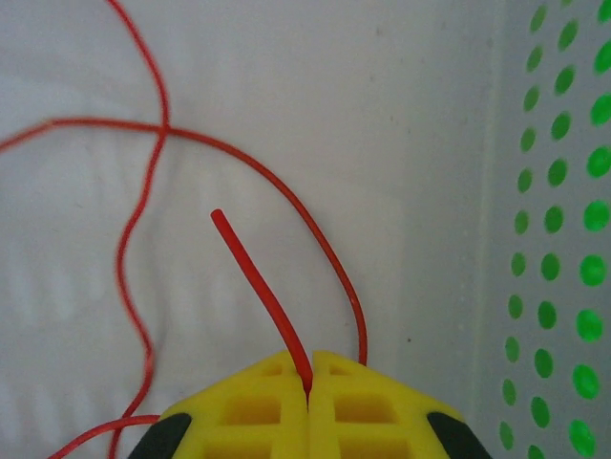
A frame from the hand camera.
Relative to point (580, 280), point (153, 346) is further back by 1.7 inches.
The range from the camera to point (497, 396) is 5.3 inches.
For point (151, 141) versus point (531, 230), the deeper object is point (151, 141).
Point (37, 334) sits 5.7 inches from the camera.
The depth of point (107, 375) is 5.7 inches.
